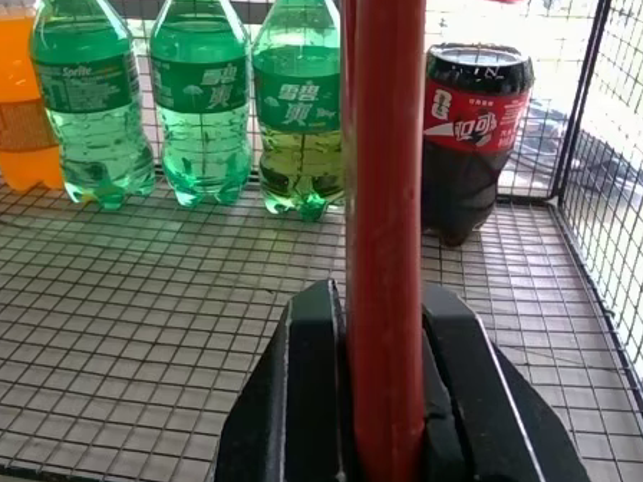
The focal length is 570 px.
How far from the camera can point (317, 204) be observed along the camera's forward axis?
37.2 cm

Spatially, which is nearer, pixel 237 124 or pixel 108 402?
pixel 108 402

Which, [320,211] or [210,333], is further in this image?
[320,211]

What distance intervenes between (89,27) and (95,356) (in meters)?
0.197

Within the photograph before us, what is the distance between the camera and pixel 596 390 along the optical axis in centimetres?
26.0

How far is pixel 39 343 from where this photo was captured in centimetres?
27.6

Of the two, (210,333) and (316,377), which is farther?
(210,333)

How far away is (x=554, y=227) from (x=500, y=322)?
11.4cm

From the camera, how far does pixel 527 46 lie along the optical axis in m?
0.308

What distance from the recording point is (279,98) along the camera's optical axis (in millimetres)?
335

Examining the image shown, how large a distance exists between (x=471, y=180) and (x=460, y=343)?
274mm

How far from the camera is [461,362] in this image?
0.226ft

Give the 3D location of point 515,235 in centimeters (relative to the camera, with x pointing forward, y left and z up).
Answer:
(37.4, -12.7, 0.3)

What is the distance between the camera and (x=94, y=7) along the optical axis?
0.336 metres

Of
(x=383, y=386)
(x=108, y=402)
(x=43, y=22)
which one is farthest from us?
(x=43, y=22)

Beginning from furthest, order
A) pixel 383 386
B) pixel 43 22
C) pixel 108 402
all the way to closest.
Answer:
pixel 43 22 > pixel 108 402 > pixel 383 386

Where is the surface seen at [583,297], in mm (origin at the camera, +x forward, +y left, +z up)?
(318, -146, -32)

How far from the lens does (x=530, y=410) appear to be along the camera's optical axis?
65 mm

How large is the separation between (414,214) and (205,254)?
0.301 meters

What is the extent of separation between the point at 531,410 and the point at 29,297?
0.305 metres

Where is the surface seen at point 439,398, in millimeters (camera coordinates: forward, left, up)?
(64, -13, -18)

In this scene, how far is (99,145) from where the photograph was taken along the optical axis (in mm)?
361
